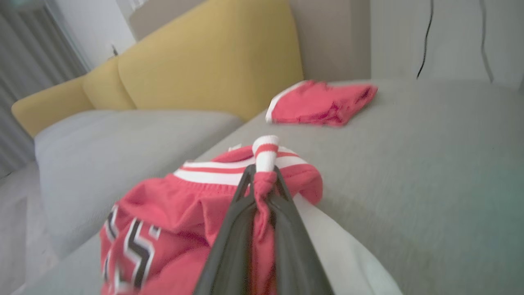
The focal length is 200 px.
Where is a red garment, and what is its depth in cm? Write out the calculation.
Pixel: (313, 103)
Opposite edges: (272, 100), (364, 105)
Size in pixels = sqrt((364 - 272)^2 + (105 - 100)^2) = 92 px
Real size ≈ 16.7 cm
Distance = focal length * real size / size in pixels = 200 * 16.7 / 92 = 36.3 cm
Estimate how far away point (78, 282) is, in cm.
19.8
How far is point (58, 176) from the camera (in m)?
0.556
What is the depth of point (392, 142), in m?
0.253
